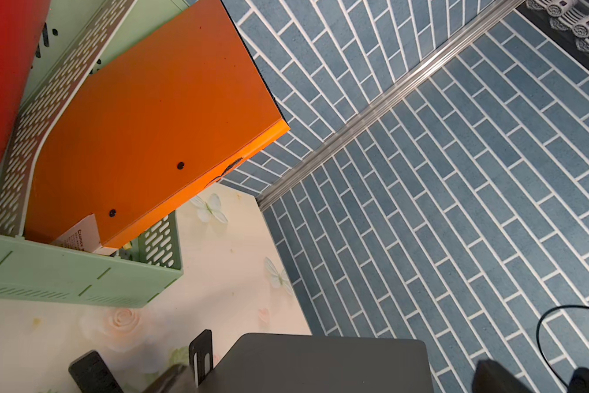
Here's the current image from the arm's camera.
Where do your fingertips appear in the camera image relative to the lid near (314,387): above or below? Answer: Above.
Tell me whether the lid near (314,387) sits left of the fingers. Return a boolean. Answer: True
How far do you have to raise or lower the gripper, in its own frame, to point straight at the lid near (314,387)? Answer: 0.171 m down.
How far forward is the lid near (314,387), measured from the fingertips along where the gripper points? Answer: 0.099 m.
